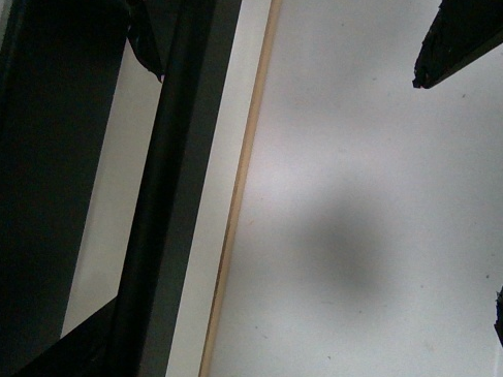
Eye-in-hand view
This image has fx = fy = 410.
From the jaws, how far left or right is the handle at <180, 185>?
Estimate: 0.027 metres to the left.
